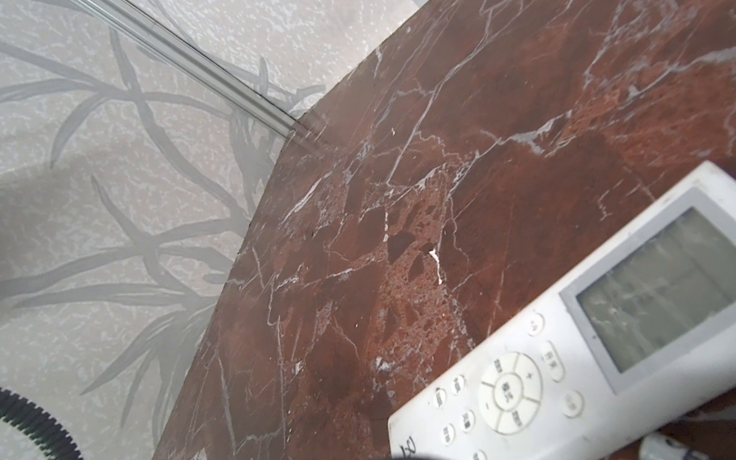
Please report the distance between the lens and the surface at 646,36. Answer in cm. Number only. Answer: 18.5
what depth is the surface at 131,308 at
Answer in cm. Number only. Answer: 67.4
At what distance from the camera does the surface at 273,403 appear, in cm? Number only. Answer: 33.5
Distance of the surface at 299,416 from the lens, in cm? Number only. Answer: 29.1
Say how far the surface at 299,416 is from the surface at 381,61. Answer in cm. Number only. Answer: 36.5
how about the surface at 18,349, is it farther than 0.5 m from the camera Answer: yes
